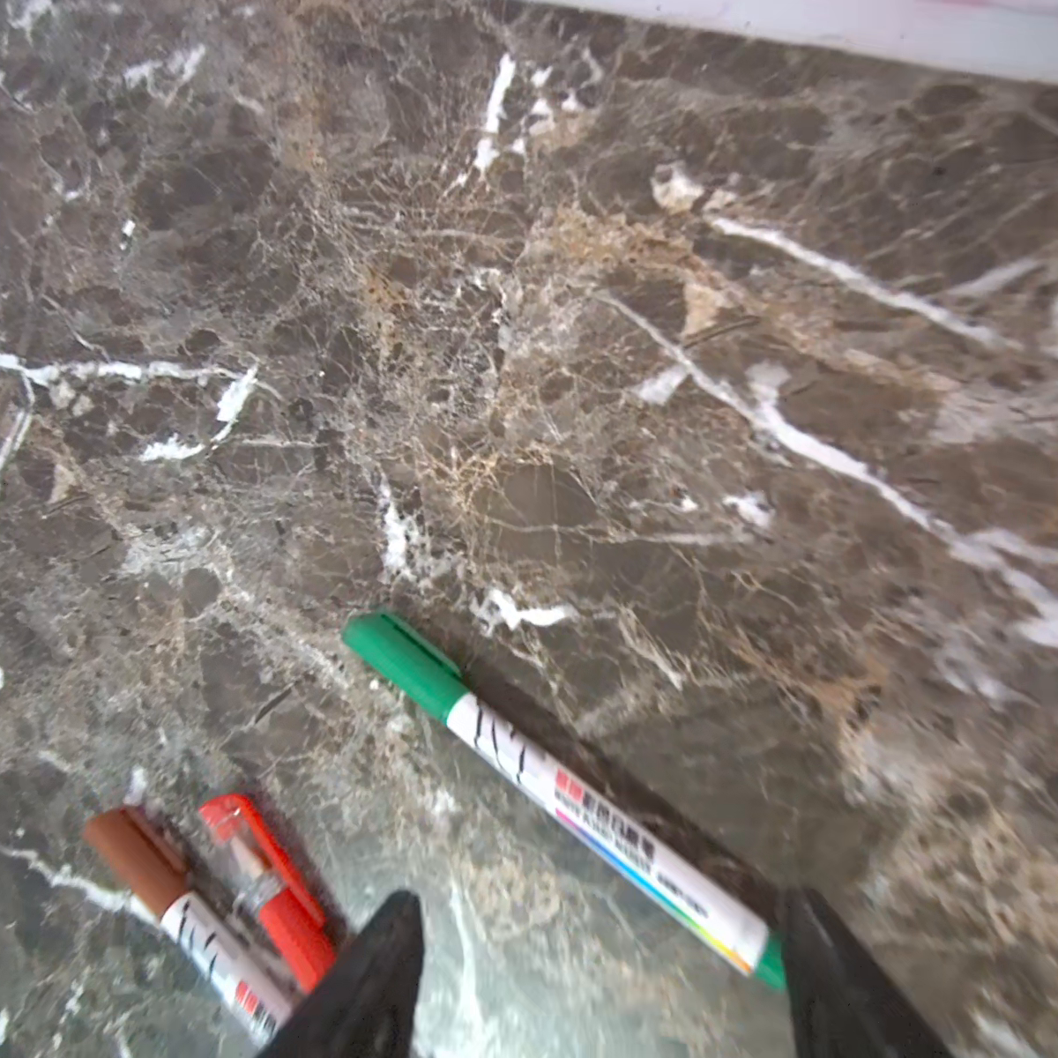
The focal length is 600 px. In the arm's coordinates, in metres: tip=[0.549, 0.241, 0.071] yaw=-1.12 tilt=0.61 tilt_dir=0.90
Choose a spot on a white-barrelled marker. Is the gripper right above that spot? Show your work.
White-barrelled marker: at (562, 796)
Where the gripper would land: (661, 753)
Error right in the image ≈ -0.024 m
Error up in the image ≈ -0.009 m
Image right, in the arm's axes = (cos(yaw), sin(yaw)) = (cos(-1.12), sin(-1.12)) = (0.436, -0.900)
Image up, in the arm's axes = (-sin(yaw), cos(yaw)) = (0.900, 0.436)
Move = error right × image right + error up × image up = -0.024 × (0.436, -0.900) + (-0.009) × (0.900, 0.436) = (-0.019, 0.018) m
Goal = tip + move = (0.549, 0.241) + (-0.019, 0.018) = (0.530, 0.259) m
Length of the move = √((-0.019)² + 0.018²) = 0.026 m
Lined up (within 0.02 m)? 0.026 ≥ 0.02, so no
